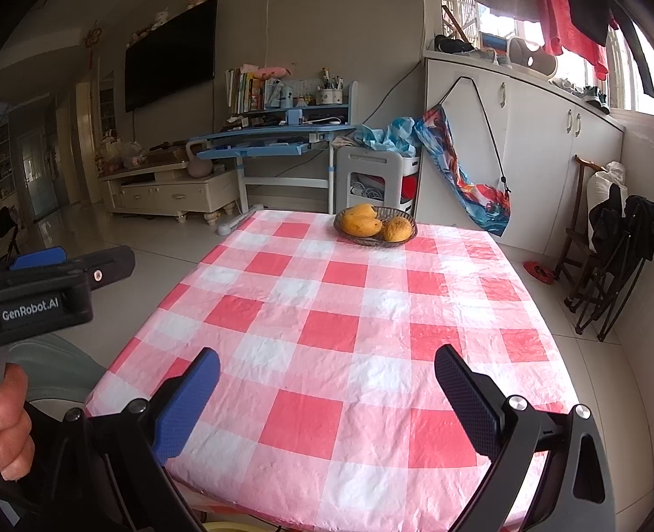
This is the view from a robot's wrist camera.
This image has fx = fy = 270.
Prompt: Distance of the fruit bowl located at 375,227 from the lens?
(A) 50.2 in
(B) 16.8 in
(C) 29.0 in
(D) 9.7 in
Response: B

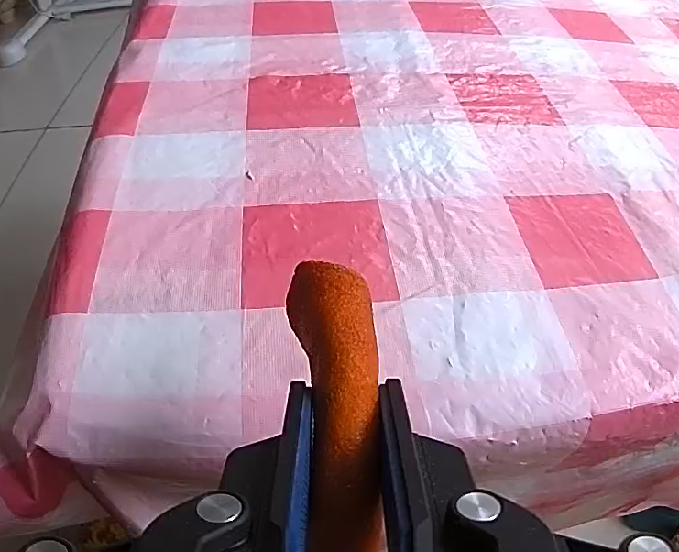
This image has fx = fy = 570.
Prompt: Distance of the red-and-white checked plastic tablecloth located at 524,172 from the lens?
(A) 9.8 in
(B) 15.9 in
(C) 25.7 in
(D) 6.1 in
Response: A

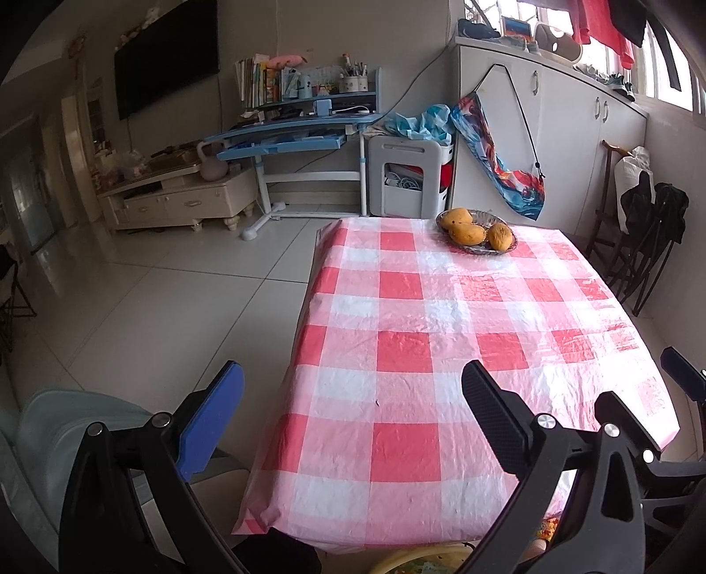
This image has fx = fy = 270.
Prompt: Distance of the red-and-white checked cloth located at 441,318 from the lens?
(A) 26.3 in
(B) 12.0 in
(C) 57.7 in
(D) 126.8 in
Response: B

